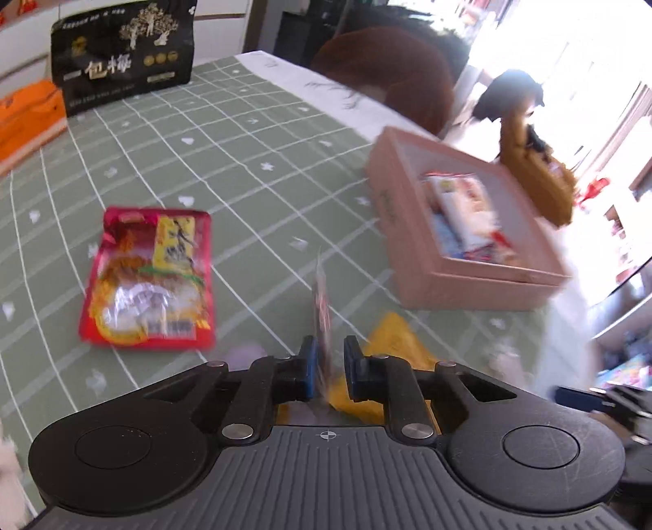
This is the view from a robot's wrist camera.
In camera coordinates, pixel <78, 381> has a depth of fifteen centimetres.
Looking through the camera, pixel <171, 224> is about twenty-three centimetres away.
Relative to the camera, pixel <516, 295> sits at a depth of twenty-seven centimetres.
